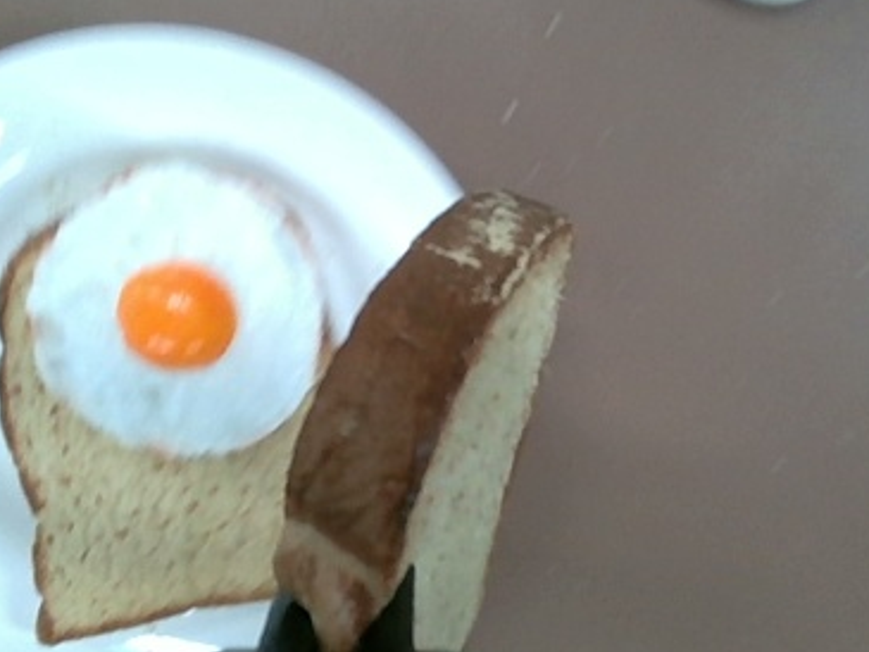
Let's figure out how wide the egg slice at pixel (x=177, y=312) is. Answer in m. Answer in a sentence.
A gripper closing on the egg slice at pixel (x=177, y=312) needs an opening of about 0.094 metres.
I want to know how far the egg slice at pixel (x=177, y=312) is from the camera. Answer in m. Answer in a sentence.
The egg slice at pixel (x=177, y=312) appears at a camera distance of 0.285 metres.
